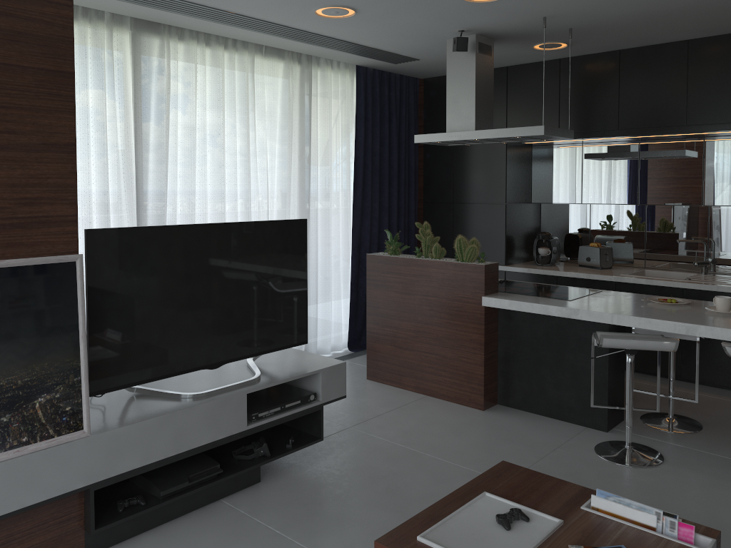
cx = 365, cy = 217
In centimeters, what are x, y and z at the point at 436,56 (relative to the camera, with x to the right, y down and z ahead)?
(59, -133, 520)

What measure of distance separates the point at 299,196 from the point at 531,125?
2104 mm

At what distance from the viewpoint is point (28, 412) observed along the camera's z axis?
227cm

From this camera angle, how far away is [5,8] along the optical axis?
2.21 metres

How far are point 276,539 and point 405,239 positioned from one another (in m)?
3.83

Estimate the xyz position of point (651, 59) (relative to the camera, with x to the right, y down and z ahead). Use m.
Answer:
(2.18, -1.21, 4.80)

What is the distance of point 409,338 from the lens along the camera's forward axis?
178 inches

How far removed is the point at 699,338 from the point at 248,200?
315cm

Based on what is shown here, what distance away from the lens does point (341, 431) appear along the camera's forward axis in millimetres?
3790

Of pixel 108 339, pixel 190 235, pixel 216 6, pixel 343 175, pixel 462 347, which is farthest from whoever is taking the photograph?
pixel 343 175

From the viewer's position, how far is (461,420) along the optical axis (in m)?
3.96

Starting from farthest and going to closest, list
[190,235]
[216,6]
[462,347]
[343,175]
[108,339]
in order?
[343,175], [462,347], [216,6], [190,235], [108,339]

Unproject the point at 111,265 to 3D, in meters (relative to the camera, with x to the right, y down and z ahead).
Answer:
(-1.08, 0.20, 2.68)

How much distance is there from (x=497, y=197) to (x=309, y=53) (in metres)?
2.11

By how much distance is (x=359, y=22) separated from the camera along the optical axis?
164 inches

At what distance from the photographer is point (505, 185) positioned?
5.68 m

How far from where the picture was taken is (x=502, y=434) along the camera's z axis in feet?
12.3

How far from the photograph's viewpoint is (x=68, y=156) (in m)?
2.39

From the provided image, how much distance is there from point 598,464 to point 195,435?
6.82ft

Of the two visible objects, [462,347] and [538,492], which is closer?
[538,492]

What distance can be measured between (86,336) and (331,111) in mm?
3249

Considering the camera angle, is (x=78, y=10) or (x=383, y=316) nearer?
(x=78, y=10)

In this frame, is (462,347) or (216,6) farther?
(462,347)
